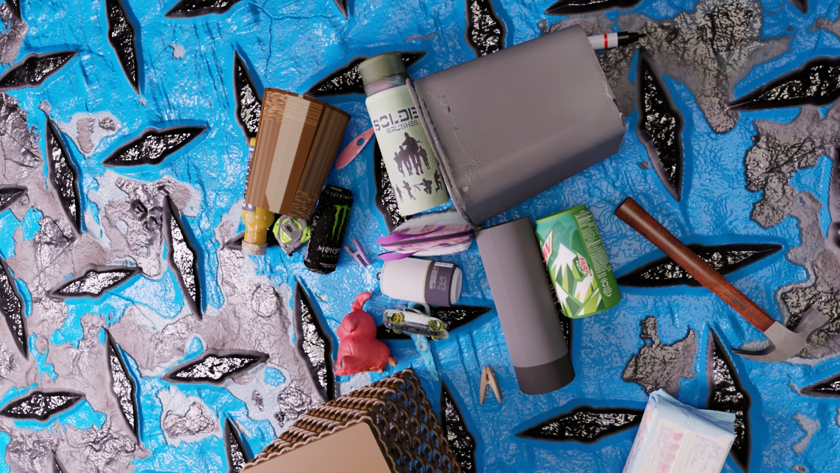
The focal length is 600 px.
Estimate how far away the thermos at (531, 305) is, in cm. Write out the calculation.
Opposite edges: (501, 224), (552, 391)
Actual size across the view ≈ 25.1 cm
Apparent size = √((552 - 501)² + (391 - 224)²) = 175 px
Depth = focal length × actual size / apparent size = 600 × 25.1 / 175 = 86.1 cm
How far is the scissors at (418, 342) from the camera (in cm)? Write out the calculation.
Opposite edges: (422, 303), (434, 380)
Actual size across the view ≈ 12.3 cm
Apparent size = √((434 - 422)² + (380 - 303)²) = 78 px
Depth = focal length × actual size / apparent size = 600 × 12.3 / 78 = 94.6 cm
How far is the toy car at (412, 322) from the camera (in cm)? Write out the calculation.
Opposite edges: (383, 317), (448, 328)
Actual size across the view ≈ 10.1 cm
Apparent size = √((448 - 383)² + (328 - 317)²) = 66 px
Depth = focal length × actual size / apparent size = 600 × 10.1 / 66 = 91.8 cm
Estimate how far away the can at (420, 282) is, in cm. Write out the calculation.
Opposite edges: (378, 274), (461, 287)
Actual size across the view ≈ 12.8 cm
Apparent size = √((461 - 378)² + (287 - 274)²) = 84 px
Depth = focal length × actual size / apparent size = 600 × 12.8 / 84 = 91.4 cm
